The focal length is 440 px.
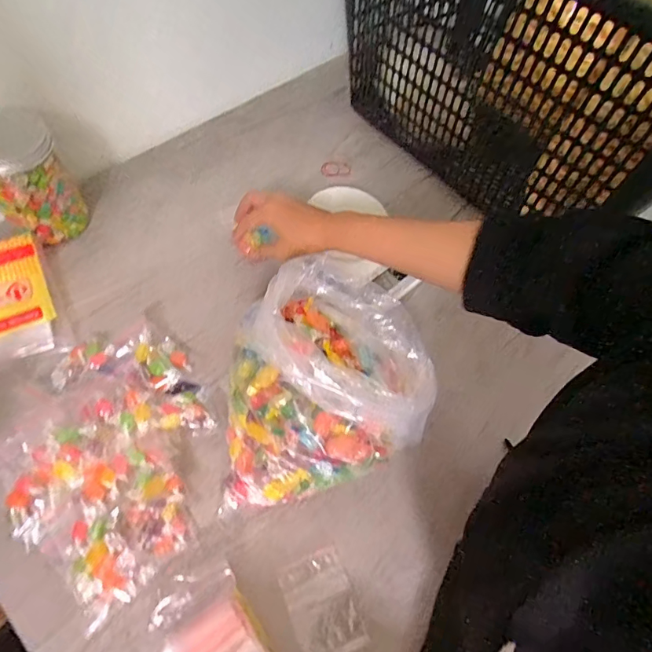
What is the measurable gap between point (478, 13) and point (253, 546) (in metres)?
0.570

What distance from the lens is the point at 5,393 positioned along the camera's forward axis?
44.6 centimetres

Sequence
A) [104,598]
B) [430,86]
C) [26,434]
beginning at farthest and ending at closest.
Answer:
[430,86] > [26,434] > [104,598]

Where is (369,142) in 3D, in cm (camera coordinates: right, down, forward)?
(7.0, -29.6, 70.3)

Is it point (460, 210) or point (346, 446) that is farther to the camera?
point (460, 210)

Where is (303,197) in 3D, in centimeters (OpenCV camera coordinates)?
(-3.4, -19.5, 66.2)

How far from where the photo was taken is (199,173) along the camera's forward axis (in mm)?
643

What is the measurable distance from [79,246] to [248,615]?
46.0 centimetres

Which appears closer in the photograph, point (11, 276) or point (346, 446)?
point (346, 446)

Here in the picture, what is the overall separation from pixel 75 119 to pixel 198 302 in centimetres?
28.6

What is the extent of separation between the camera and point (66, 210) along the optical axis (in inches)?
20.67

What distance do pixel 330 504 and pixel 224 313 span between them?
259 millimetres

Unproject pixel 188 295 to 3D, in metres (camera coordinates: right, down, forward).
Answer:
(-0.174, -0.038, 0.553)

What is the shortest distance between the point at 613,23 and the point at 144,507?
1.869 ft

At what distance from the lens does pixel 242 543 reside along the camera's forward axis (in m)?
0.409

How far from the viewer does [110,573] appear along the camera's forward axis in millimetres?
363

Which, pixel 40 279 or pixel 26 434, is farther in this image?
pixel 40 279

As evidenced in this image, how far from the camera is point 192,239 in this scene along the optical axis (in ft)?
1.981

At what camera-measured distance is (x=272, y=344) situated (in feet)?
1.095

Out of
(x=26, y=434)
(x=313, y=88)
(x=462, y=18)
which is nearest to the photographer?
(x=26, y=434)

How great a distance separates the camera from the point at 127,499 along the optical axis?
0.393m

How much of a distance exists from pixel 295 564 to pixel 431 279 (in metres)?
0.295

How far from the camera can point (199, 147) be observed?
0.662 meters
